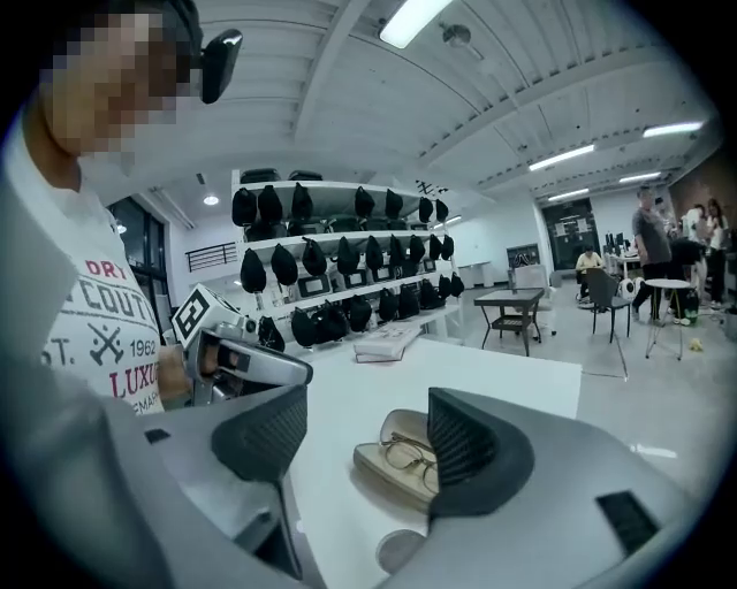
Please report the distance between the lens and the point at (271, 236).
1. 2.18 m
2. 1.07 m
2
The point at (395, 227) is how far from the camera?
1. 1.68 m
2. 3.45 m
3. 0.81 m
1
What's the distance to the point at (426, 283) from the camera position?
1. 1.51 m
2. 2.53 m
1
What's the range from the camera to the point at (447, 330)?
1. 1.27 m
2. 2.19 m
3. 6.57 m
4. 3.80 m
2
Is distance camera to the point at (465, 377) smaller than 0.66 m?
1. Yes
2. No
1
